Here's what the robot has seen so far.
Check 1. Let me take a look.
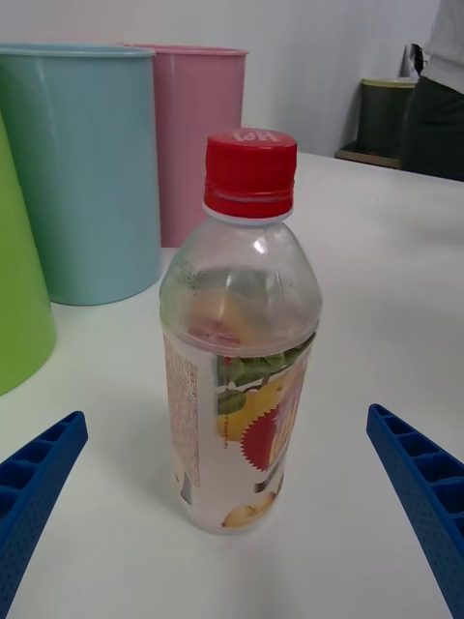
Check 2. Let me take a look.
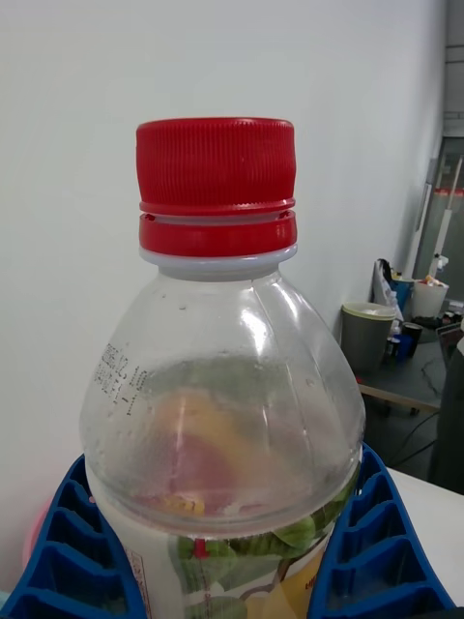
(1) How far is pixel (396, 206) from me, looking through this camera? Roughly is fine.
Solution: 239 cm
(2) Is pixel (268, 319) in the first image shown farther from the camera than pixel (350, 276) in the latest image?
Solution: Nope
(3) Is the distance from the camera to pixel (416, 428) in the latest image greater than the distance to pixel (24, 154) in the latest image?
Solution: Yep
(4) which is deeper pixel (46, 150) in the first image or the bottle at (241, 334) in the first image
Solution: Pixel (46, 150) in the first image
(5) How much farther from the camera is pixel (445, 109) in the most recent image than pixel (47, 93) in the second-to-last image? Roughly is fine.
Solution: 401 cm
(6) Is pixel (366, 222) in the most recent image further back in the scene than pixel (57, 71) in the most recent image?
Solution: Yep
